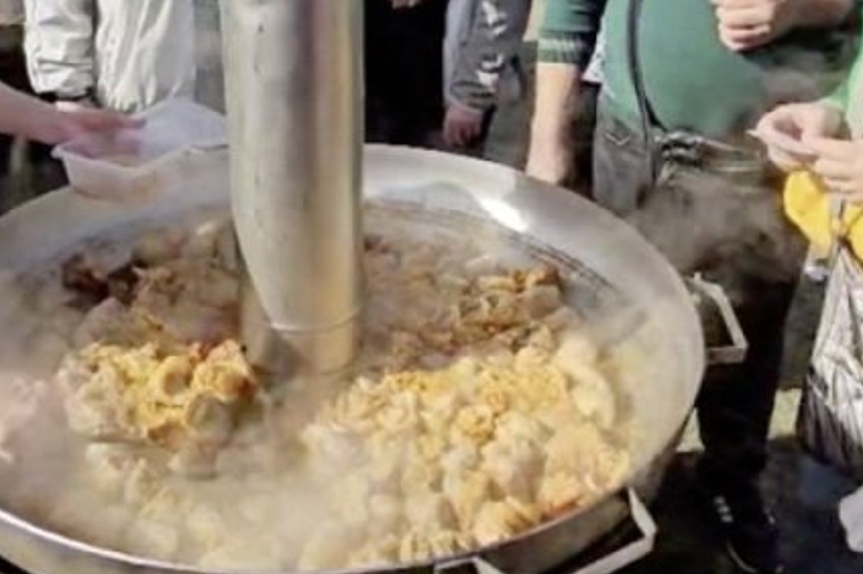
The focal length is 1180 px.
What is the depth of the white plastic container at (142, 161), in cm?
234.8
